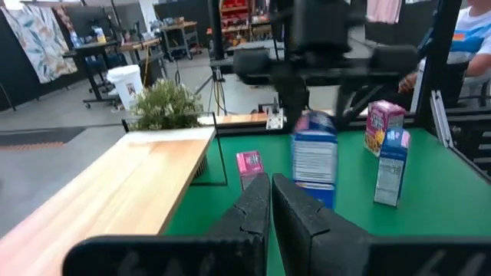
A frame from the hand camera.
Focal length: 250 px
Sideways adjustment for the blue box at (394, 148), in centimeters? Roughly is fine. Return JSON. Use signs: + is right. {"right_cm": 23}
